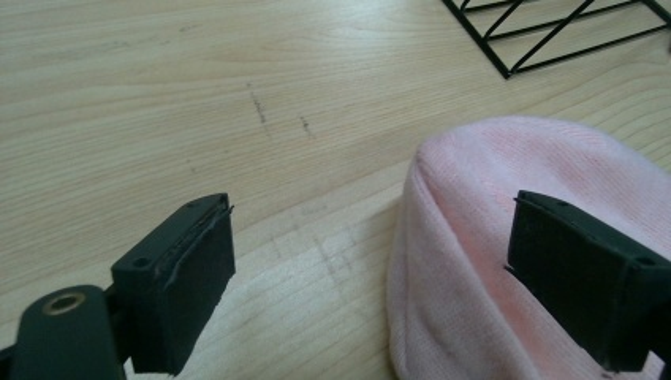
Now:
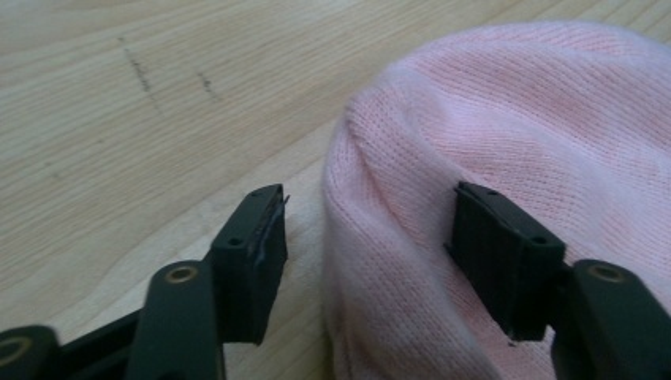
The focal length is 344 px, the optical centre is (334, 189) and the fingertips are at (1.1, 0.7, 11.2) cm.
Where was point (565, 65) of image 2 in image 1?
[570, 147]
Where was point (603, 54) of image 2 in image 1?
[594, 146]
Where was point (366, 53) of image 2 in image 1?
[419, 123]
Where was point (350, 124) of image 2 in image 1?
[420, 162]
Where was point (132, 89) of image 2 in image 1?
[252, 120]
